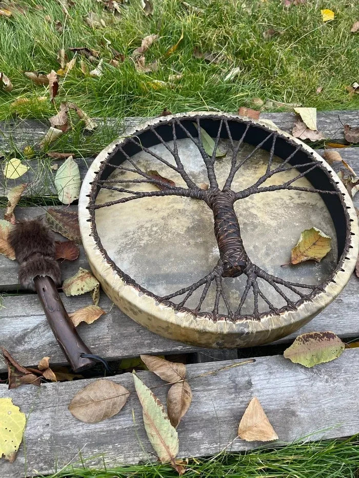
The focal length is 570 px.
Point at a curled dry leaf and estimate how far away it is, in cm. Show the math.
Location: (157, 424)
Opposite edges: (133, 373), (175, 468)
Size in the image = sqrt((175 - 133)^2 + (468 - 373)^2) = 104 px
Physical size: about 14.6 cm
Depth = focal length * physical size / size in the image = 570 * 14.6 / 104 = 80.0 cm
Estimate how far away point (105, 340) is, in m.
0.892
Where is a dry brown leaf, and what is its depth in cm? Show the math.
Location: (98, 401)
Opposite edges: (71, 412), (127, 390)
Size in the image = sqrt((127 - 71)^2 + (412 - 390)^2) = 60 px
Physical size: about 8.8 cm
Depth = focal length * physical size / size in the image = 570 * 8.8 / 60 = 83.6 cm
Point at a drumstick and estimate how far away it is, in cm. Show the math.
Location: (46, 285)
Opposite edges: (21, 221), (81, 370)
Size in the image = sqrt((81 - 21)^2 + (370 - 221)^2) = 161 px
Physical size: about 25.2 cm
Depth = focal length * physical size / size in the image = 570 * 25.2 / 161 = 89.2 cm
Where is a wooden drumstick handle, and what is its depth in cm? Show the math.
Location: (62, 325)
Opposite edges: (38, 275), (83, 368)
Size in the image = sqrt((83 - 38)^2 + (368 - 275)^2) = 103 px
Physical size: about 15.6 cm
Depth = focal length * physical size / size in the image = 570 * 15.6 / 103 = 86.3 cm
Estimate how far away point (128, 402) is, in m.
0.831
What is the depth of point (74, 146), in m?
1.114
